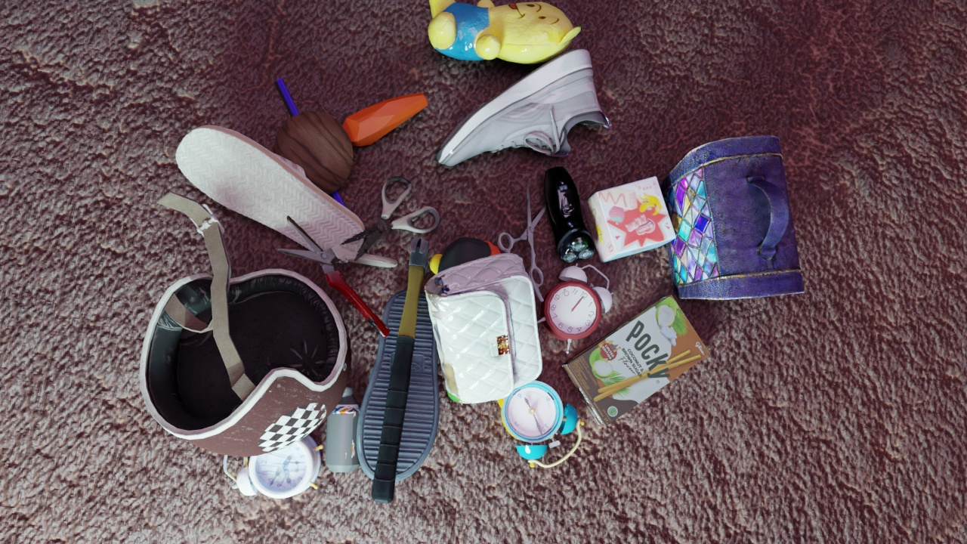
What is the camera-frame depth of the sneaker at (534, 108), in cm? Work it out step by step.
Opposite edges: (438, 162), (592, 64)
True size parallel to the image plane ≈ 26.2 cm
Apparent size = sqrt((592 - 438)^2 + (162 - 64)^2) = 183 px
Focal length ≈ 690 px
Distance = focal length * true size / apparent size = 690 * 26.2 / 183 = 98.8 cm
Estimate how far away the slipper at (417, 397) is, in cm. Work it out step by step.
Opposite edges: (422, 292), (405, 478)
True size parallel to the image plane ≈ 25.1 cm
Apparent size = sqrt((422 - 405)^2 + (478 - 292)^2) = 187 px
Distance = focal length * true size / apparent size = 690 * 25.1 / 187 = 92.6 cm
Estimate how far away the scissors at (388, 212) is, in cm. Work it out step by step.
Opposite edges: (341, 245), (408, 181)
True size parallel to the image plane ≈ 12.9 cm
Apparent size = sqrt((408 - 341)^2 + (245 - 181)^2) = 93 px
Distance = focal length * true size / apparent size = 690 * 12.9 / 93 = 95.7 cm
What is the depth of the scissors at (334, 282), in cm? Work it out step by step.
Opposite edges: (280, 248), (387, 336)
True size parallel to the image plane ≈ 18.1 cm
Apparent size = sqrt((387 - 280)^2 + (336 - 248)^2) = 139 px
Distance = focal length * true size / apparent size = 690 * 18.1 / 139 = 89.8 cm
